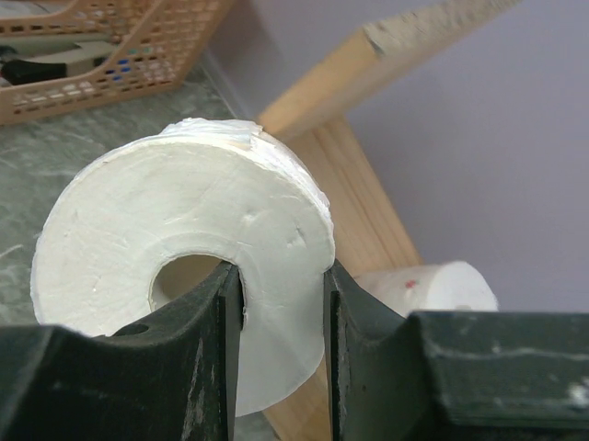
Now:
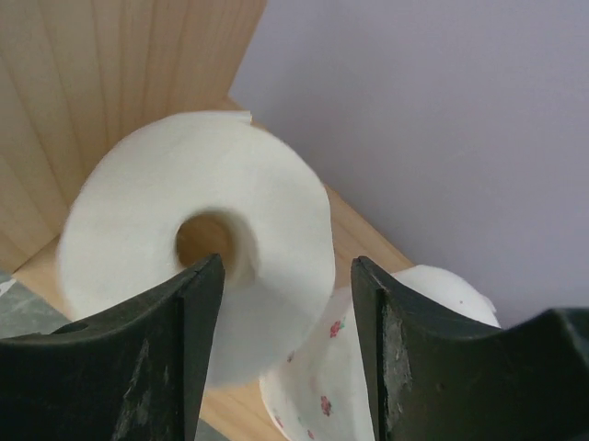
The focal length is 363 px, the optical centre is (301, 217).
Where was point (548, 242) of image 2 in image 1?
[520, 292]
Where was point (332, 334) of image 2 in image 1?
[407, 286]
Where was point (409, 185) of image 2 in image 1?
[431, 220]
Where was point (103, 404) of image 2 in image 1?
on the gripper
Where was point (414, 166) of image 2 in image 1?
[441, 207]
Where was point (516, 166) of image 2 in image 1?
[517, 229]
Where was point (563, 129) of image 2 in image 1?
[557, 211]
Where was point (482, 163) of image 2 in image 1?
[493, 220]
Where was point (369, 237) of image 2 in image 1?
[407, 246]
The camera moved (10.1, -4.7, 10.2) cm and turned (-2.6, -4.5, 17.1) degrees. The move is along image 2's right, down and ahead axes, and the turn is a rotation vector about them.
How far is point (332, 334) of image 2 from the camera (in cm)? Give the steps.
Same point in image 1: (407, 286)
Lens distortion: small
Corrected for the turn = (407, 286) rotated by (2.6, 4.5, -17.1) degrees = (451, 232)
Shift in x = 451 − 332 = 119 px
Pixels from centre = 451 − 301 = 150 px
Depth = (focal length × move right − pixels from centre × move ahead) / shift = (363 × 10.1 − 150 × 10.2) / 119 = (3666.3 − 1530) / 119 = 2136.3 / 119 = 18.0 cm
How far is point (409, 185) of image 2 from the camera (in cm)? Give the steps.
Same point in image 1: (431, 220)
Lens distortion: small
Corrected for the turn = (431, 220) rotated by (2.6, 4.5, -17.1) degrees = (457, 160)
Shift in x = 457 − 409 = 48 px
Pixels from centre = 457 − 301 = 156 px
Depth = (focal length × move right − pixels from centre × move ahead) / shift = (363 × 10.1 − 156 × 10.2) / 48 = (3666.3 − 1591.2) / 48 = 2075.1 / 48 = 43.2 cm
